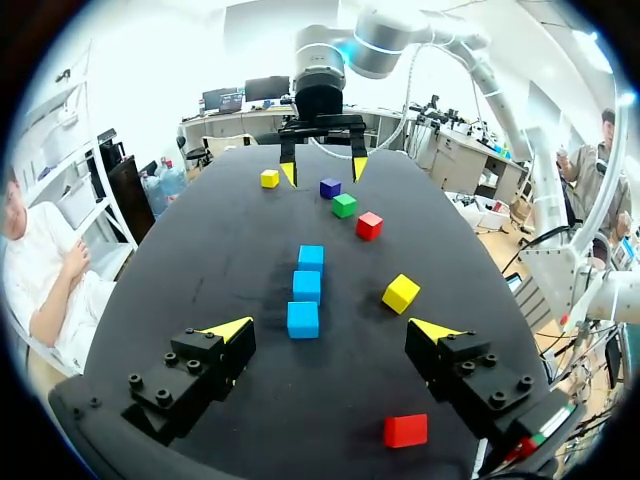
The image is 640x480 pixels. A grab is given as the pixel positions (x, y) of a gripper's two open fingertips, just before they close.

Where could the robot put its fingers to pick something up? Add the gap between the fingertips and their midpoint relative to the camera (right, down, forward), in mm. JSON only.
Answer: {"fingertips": [[351, 221], [380, 244]], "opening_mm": 68, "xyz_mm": [58, -20, 339]}

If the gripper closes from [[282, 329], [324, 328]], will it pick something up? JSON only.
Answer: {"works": true}

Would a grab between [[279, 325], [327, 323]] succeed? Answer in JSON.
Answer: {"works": true}

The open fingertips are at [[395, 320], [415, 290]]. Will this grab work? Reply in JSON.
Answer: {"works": true}

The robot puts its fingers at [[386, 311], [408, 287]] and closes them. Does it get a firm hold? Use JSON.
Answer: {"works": true}

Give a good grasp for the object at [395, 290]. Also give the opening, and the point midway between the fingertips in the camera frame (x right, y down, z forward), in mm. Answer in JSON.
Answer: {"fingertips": [[379, 287], [414, 313]], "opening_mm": 56, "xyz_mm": [83, 69, 246]}

